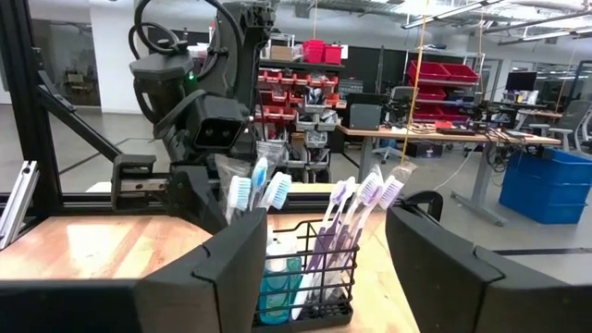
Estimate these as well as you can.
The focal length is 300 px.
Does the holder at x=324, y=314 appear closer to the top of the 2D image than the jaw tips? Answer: no
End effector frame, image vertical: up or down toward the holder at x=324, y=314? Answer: down
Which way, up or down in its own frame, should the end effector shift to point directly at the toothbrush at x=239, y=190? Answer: down
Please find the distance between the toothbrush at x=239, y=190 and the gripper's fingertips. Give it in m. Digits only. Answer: 0.166
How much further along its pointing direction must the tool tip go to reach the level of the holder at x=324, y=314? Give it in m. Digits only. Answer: 0.167
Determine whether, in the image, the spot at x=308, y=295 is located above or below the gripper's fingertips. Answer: below
